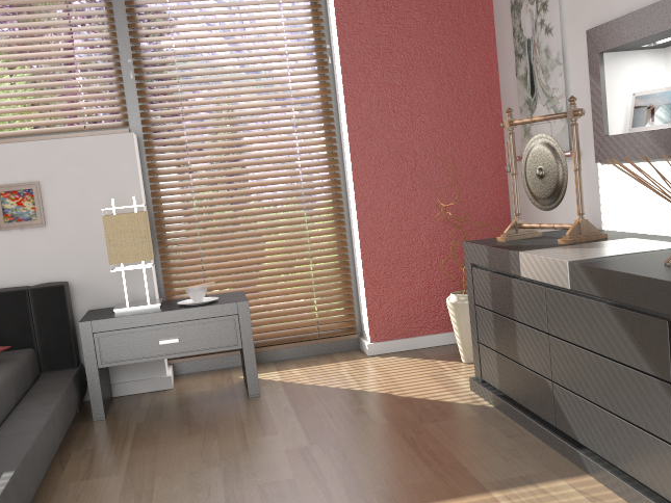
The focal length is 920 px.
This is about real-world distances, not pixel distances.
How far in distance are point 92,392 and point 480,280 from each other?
5.55 ft

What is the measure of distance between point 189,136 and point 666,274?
3.01 meters

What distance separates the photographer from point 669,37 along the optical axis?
3264 mm

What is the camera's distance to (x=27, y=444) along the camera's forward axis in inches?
115

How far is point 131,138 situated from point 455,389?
1.86 meters

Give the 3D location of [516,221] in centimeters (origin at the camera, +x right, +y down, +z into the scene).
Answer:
(69, -11, 347)

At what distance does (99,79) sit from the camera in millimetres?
4539

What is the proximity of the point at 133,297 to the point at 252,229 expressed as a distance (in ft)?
2.28

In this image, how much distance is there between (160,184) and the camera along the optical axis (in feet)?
15.1

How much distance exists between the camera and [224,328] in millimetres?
3981

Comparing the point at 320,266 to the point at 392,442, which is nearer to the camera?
the point at 392,442

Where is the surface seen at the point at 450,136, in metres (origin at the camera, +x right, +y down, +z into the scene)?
(0.58, -0.58, 4.63)

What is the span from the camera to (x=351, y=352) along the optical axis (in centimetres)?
476

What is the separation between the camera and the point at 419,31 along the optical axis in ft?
15.0

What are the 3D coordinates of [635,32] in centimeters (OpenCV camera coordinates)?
(104, -76, 317)

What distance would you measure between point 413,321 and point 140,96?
5.69 ft

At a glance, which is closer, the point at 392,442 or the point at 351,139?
the point at 392,442

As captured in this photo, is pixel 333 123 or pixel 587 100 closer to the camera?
pixel 587 100

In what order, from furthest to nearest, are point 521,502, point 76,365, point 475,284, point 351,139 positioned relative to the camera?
point 351,139, point 76,365, point 475,284, point 521,502

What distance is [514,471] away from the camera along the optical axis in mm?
2669

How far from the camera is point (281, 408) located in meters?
3.75

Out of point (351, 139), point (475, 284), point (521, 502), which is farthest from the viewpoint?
point (351, 139)

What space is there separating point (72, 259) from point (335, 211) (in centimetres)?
130
